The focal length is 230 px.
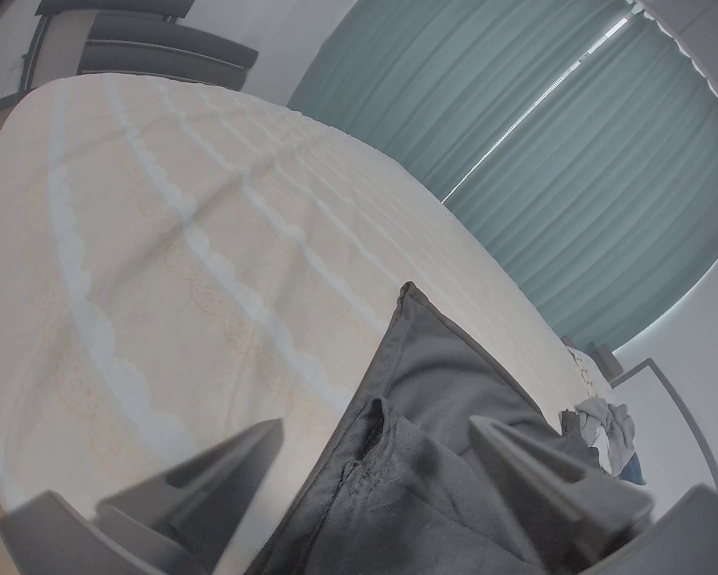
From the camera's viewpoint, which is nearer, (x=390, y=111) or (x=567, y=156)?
(x=567, y=156)

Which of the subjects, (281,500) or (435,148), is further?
(435,148)

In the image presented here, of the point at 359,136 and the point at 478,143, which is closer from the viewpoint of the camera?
the point at 478,143

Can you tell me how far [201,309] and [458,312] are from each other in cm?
29.8

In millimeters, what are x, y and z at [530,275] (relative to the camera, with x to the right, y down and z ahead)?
(1153, -100, 1351)

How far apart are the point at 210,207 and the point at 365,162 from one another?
0.557 m

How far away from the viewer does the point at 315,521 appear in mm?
70

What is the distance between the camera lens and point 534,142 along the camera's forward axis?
43.03 inches

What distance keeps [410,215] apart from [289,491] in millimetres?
512

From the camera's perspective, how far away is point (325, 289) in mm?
178

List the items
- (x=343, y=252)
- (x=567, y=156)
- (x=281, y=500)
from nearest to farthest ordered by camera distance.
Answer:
(x=281, y=500), (x=343, y=252), (x=567, y=156)

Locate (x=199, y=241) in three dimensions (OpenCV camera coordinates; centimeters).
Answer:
(-10.1, -3.0, 13.4)

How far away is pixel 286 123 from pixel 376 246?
37.4 cm

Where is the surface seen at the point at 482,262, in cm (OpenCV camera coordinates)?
(42.3, -9.2, 74.6)

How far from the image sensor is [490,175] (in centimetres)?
130.5

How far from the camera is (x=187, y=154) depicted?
0.589 ft

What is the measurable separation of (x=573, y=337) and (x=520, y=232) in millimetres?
892

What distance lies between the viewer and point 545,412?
291mm

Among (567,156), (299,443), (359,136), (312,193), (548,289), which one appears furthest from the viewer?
(359,136)

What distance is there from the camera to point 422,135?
1424 millimetres

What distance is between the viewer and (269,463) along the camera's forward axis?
79 mm

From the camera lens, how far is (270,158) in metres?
0.273

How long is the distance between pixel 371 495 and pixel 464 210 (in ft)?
5.430
